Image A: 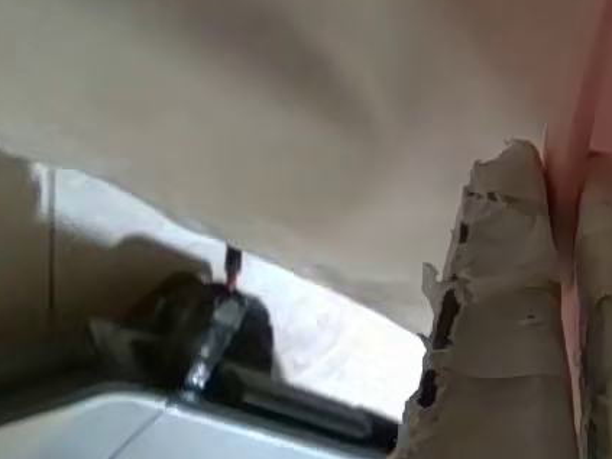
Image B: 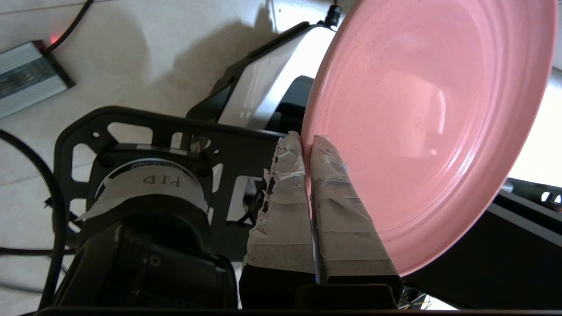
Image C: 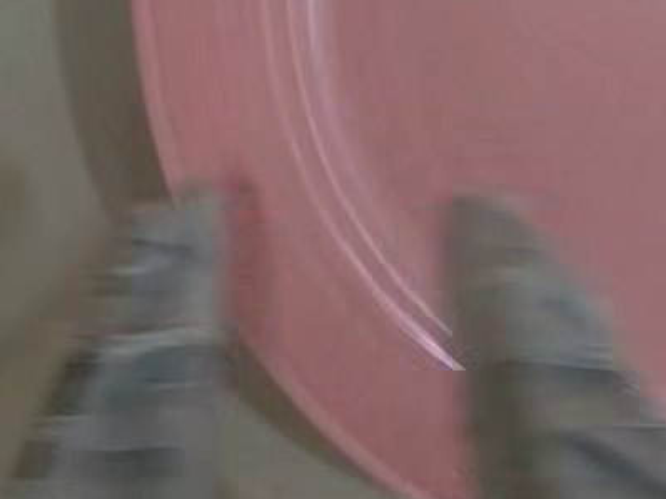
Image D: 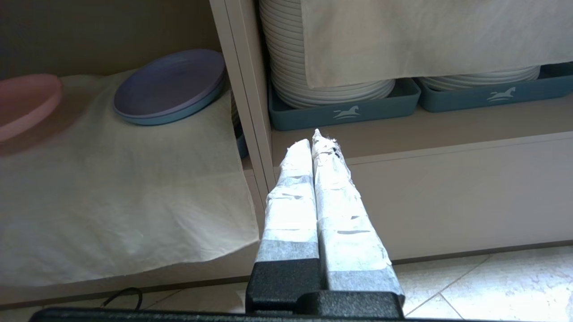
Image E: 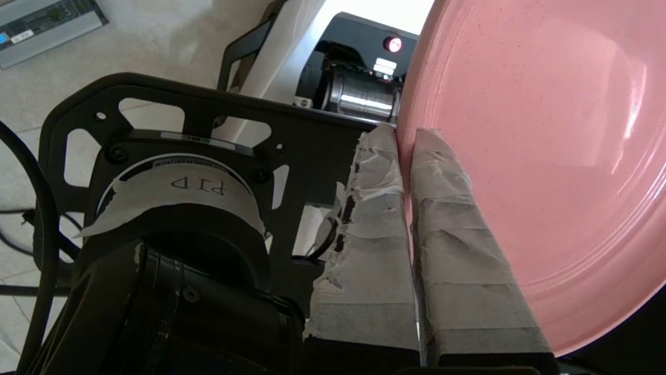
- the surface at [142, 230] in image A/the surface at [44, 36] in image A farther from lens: the surface at [142, 230] in image A
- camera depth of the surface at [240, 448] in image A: 47.5 cm
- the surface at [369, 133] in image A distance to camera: 19.6 cm
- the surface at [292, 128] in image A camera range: 19.9 cm
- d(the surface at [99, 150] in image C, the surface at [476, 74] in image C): 6.5 cm
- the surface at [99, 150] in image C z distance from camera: 18.4 cm
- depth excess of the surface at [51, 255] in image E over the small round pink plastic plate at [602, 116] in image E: 8.9 cm
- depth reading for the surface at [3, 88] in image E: 97.4 cm
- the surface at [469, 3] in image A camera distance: 17.7 cm
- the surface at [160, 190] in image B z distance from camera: 20.0 cm
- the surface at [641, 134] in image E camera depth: 19.7 cm
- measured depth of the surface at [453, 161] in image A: 20.0 cm
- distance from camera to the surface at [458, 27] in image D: 38.9 cm
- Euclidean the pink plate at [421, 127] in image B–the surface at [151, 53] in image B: 63.4 cm
